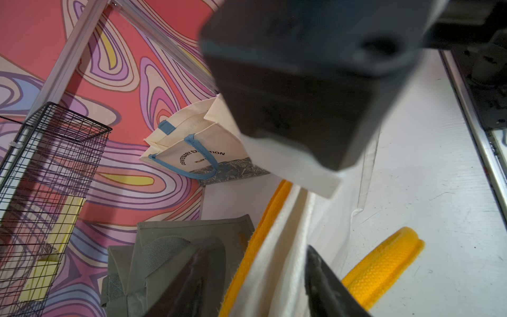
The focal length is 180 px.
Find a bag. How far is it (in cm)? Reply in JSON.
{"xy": [196, 147], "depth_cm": 40.8}
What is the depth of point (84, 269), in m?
0.418
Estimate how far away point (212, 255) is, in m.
0.344
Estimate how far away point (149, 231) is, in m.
0.315
